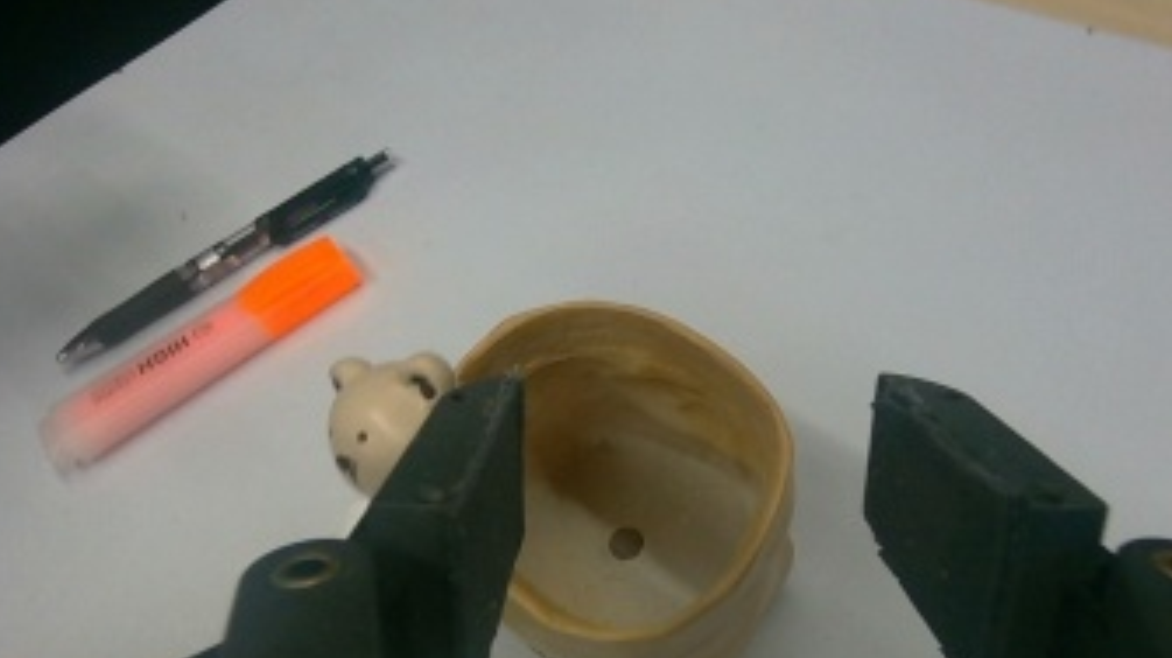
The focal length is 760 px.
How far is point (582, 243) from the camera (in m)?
0.28
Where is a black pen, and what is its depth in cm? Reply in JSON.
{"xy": [337, 190], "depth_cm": 30.9}
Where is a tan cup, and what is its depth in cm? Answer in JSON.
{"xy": [659, 554], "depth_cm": 20.8}
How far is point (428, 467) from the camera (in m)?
0.08
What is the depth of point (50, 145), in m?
0.37
